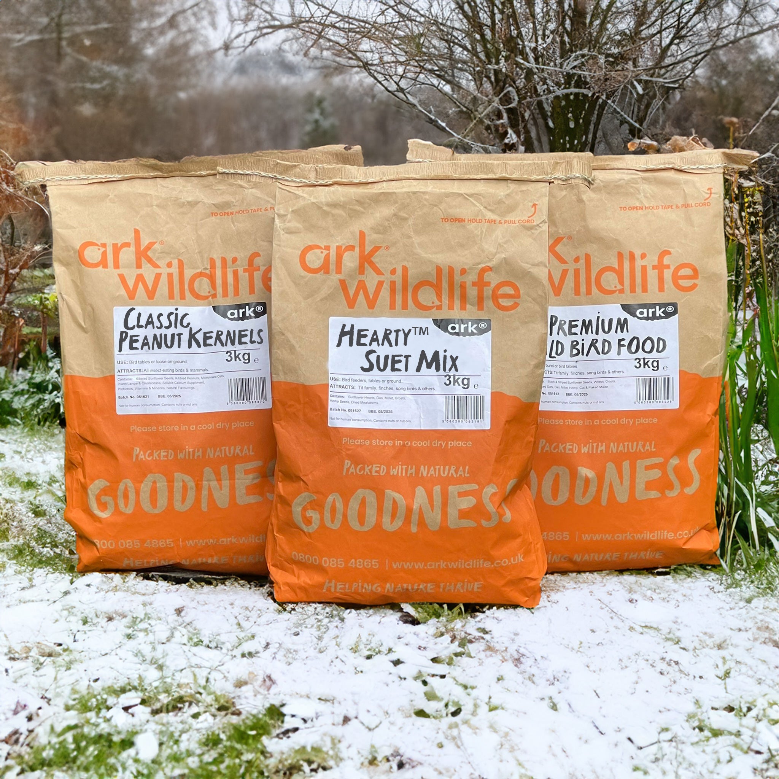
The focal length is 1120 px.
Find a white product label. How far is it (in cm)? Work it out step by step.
Location: (409, 374)
Endpoints: (329, 372), (490, 374)
Size in pixels = √((490 - 329)² + (374 - 372)²) = 161 px
Physical size ≈ 12.9 cm
Depth = focal length × physical size / size in pixels = 1120 × 12.9 / 161 = 89.7 cm
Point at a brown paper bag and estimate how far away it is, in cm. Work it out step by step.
Location: (409, 379)
Endpoints: (396, 600), (418, 167)
Size in pixels = √((418 - 396)² + (600 - 167)²) = 434 px
Physical size ≈ 34.8 cm
Depth = focal length × physical size / size in pixels = 1120 × 34.8 / 434 = 89.8 cm
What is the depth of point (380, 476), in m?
0.89
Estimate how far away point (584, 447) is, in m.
0.97
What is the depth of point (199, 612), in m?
0.91
